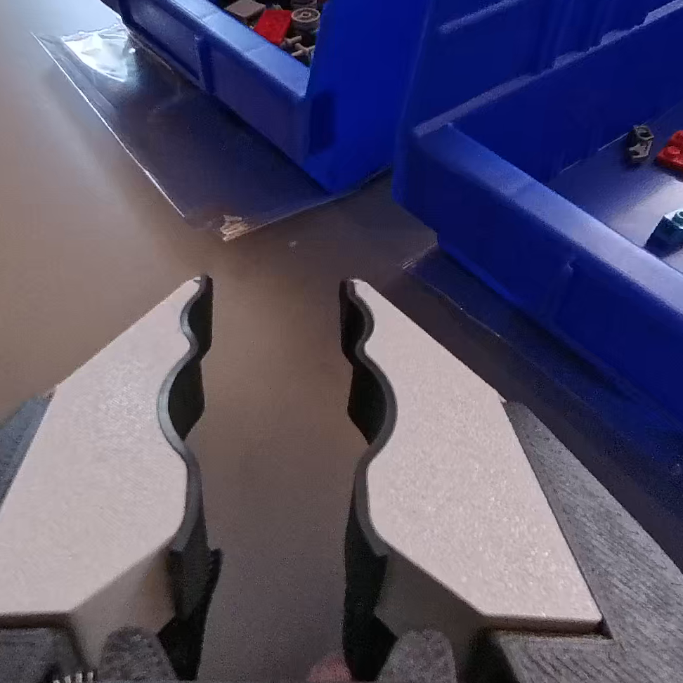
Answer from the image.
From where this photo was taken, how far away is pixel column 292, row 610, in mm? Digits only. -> 141
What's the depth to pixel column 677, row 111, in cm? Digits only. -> 26.8
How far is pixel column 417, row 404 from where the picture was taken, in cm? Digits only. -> 9.7
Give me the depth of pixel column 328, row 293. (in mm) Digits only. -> 202
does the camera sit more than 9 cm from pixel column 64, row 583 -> no
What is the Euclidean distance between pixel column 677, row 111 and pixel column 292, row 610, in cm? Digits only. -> 26.4
